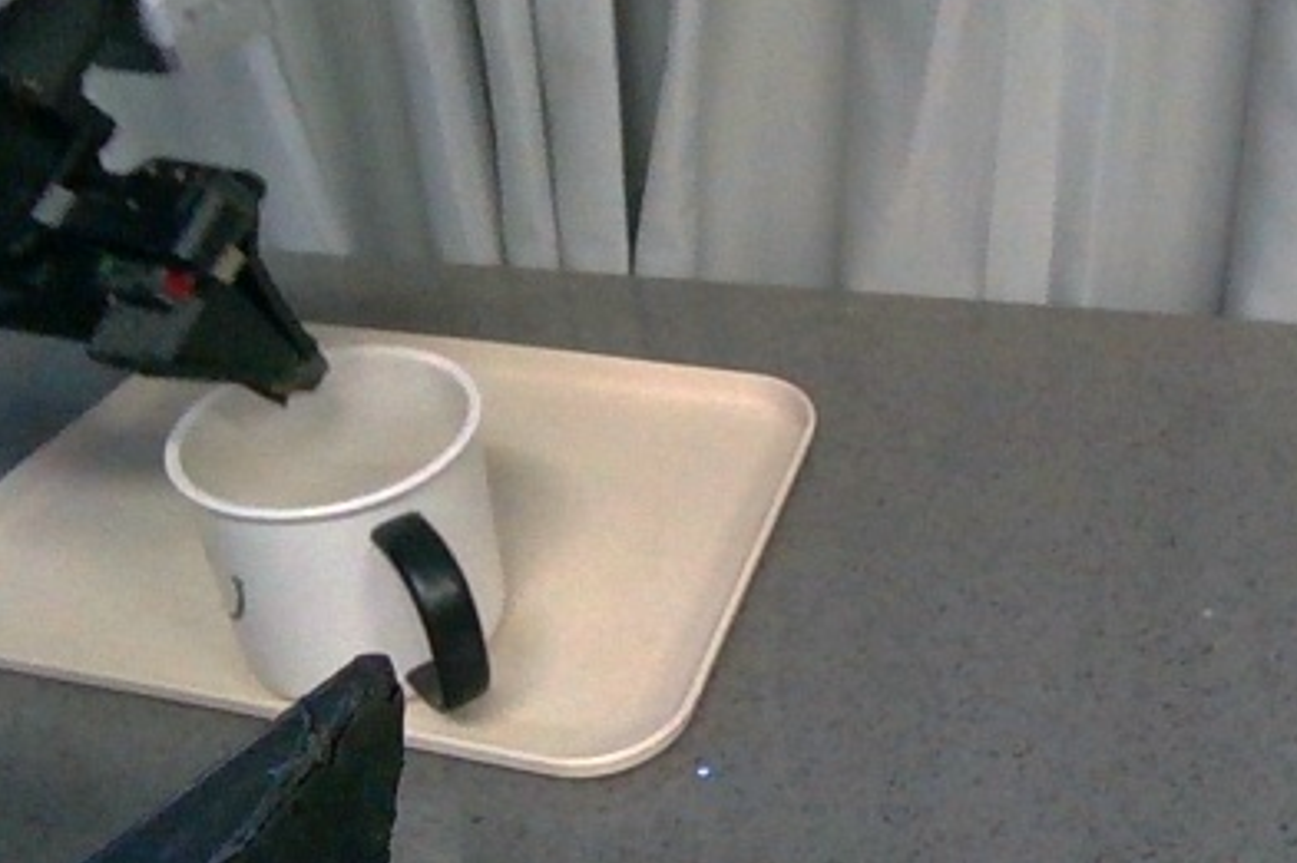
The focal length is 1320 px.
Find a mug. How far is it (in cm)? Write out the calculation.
Location: (322, 537)
Edge pixels: (207, 552), (489, 516)
Size in pixels = sqrt((489 - 207)**2 + (552 - 516)**2) = 284 px
Real size ~ 8.5 cm
Depth = focal length * real size / size in pixels = 1320 * 8.5 / 284 = 39.5 cm
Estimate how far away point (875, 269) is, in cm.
66.8
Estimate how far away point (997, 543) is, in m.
0.501
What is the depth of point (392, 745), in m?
0.097
